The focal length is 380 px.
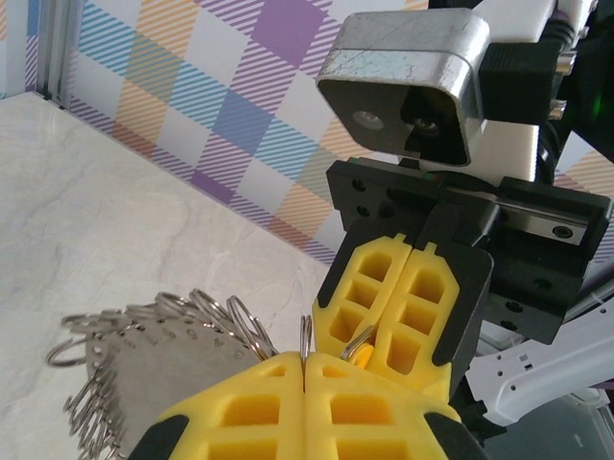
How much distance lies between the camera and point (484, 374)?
41.8 centimetres

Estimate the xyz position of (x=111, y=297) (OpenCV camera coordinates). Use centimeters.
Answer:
(-22.8, 8.0, 44.9)

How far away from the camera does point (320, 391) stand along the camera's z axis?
0.232 ft

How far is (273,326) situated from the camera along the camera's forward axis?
53.7 centimetres

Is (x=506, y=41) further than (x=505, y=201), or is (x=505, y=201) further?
(x=505, y=201)

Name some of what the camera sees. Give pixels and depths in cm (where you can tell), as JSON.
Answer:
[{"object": "keyring", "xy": [154, 375]}, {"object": "key", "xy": [364, 357], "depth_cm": 11.8}]

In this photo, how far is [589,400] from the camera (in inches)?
31.50

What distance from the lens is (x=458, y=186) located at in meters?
0.145

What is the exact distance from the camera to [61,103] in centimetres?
69.5

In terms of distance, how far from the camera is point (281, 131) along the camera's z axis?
650 mm

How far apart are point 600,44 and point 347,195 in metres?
0.133

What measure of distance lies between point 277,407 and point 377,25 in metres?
0.096

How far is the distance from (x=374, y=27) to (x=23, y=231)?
504 mm

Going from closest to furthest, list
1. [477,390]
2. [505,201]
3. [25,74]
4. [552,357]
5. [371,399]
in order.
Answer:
[371,399]
[505,201]
[552,357]
[477,390]
[25,74]

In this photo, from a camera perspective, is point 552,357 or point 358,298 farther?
point 552,357

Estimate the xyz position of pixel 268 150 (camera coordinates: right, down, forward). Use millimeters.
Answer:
(-60, -144, 675)

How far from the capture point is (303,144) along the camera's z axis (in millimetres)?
654
